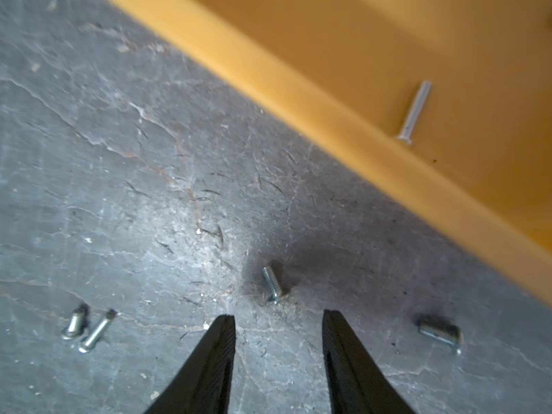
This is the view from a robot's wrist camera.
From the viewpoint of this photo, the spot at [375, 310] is 110mm away.
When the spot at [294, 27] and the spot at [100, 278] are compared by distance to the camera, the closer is the spot at [294, 27].
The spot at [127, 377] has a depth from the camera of 133mm.
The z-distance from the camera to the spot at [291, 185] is 101mm.
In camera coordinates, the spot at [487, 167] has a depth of 89mm.
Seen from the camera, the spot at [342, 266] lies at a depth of 107mm.
